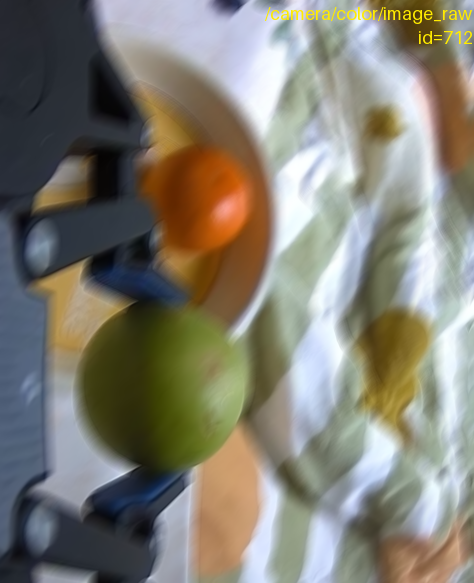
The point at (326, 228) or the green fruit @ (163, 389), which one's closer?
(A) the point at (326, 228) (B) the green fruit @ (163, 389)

B

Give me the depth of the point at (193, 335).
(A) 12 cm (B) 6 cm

A

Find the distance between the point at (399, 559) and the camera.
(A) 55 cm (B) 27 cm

A

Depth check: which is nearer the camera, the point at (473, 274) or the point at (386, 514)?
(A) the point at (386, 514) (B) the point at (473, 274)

A

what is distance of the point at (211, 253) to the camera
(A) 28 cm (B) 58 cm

A

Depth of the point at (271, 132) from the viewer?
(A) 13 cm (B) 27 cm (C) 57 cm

C

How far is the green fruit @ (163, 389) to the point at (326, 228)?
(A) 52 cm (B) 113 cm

A

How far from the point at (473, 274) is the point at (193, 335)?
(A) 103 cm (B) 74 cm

B

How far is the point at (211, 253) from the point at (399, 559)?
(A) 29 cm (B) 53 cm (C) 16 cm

B

